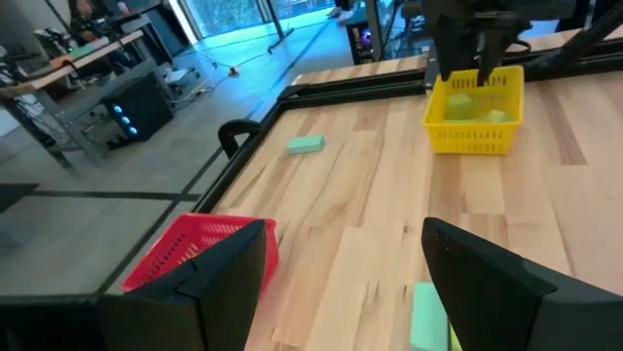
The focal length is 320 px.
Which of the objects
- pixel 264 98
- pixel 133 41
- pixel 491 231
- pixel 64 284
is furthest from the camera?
pixel 133 41

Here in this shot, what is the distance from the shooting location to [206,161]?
8.073 ft

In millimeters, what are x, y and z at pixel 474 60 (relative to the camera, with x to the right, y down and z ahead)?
(266, -196, 521)

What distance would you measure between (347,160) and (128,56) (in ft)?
12.118

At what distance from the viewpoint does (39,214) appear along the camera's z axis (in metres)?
2.616

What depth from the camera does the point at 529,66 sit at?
50.4 centimetres

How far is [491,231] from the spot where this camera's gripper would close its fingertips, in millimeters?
281

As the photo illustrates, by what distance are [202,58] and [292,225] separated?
4939 millimetres

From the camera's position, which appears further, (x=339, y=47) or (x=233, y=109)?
(x=339, y=47)

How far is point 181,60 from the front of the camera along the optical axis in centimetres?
473.4

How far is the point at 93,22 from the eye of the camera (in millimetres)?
3216

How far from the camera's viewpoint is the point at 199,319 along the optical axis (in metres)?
0.060

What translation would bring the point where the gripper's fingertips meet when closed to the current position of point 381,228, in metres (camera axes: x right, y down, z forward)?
(0.068, 0.039, 0.264)

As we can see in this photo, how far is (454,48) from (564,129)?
179 millimetres

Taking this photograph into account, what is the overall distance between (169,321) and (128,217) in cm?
247.6

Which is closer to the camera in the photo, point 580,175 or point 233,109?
point 580,175

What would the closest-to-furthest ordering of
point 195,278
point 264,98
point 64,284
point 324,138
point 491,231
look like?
point 195,278, point 491,231, point 324,138, point 64,284, point 264,98

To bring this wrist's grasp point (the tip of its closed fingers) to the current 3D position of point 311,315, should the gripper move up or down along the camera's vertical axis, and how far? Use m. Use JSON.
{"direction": "down", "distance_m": 0.117}

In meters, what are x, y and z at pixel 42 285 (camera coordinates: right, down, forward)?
(-1.640, 0.638, 1.880)

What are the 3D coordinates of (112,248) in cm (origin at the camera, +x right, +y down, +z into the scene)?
(-126.4, 43.1, 195.6)

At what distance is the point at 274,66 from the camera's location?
3677 millimetres

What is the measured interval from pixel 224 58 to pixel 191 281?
4.924 metres

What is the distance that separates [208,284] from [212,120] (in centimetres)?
319.1

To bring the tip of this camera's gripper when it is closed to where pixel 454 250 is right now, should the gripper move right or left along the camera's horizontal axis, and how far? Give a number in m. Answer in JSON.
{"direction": "right", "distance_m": 0.028}

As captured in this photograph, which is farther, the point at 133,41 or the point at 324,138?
the point at 133,41

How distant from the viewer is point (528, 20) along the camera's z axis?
1.011 ft

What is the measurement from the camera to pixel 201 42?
16.789 ft
